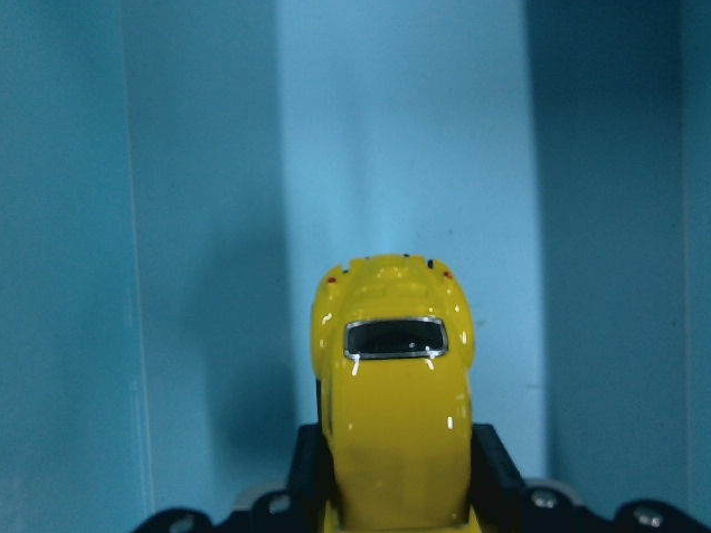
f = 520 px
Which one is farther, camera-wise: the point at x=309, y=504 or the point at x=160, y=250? The point at x=160, y=250.
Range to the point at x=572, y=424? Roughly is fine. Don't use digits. Twenty-one centimetres.
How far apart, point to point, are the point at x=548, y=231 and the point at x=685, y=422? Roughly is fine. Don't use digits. Ten centimetres.
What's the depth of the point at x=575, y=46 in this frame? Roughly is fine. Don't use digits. Twenty centimetres.
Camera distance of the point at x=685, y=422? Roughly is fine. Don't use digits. Twenty-one centimetres.
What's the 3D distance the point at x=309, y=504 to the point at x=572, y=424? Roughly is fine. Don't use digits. Fourteen centimetres.
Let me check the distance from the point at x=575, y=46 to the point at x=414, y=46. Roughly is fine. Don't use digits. Six centimetres.
